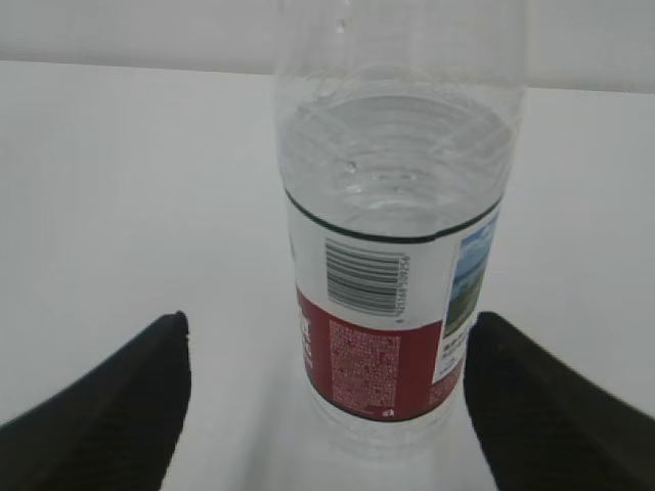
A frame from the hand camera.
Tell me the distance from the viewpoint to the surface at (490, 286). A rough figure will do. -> The range from the camera to the surface at (490, 286) is 27 centimeters.
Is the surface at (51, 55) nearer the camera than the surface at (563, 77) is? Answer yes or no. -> No
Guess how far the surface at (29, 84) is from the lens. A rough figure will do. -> Seen from the camera, the surface at (29, 84) lies at a depth of 48 centimeters.
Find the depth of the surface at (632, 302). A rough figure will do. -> The surface at (632, 302) appears at a camera distance of 26 centimeters.
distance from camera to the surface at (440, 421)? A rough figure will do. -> The distance from the camera to the surface at (440, 421) is 21 centimeters.
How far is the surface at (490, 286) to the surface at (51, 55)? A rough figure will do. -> Going straight from the surface at (490, 286) to the surface at (51, 55) covers 50 centimeters.
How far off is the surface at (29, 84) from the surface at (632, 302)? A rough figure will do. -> The Euclidean distance from the surface at (632, 302) to the surface at (29, 84) measures 52 centimeters.
